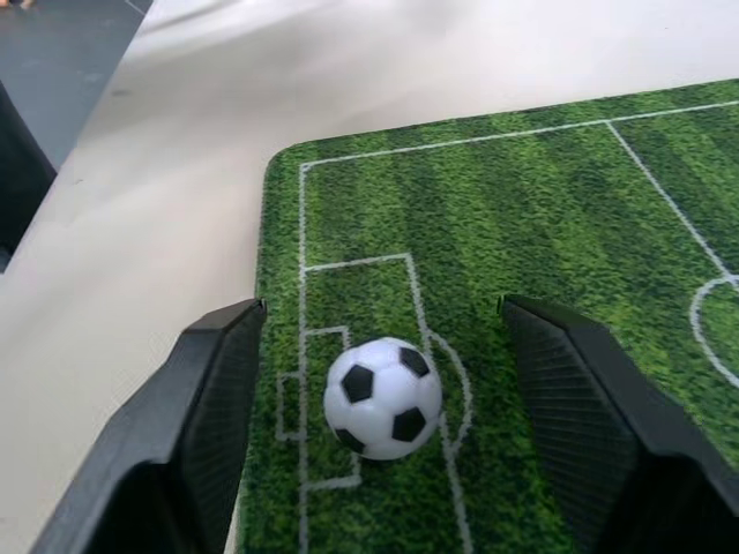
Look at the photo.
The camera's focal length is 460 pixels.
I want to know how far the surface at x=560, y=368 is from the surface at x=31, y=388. About 0.130 m
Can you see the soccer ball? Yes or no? Yes
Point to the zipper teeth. Not in frame
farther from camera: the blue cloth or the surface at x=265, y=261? Can't see any blue cloth
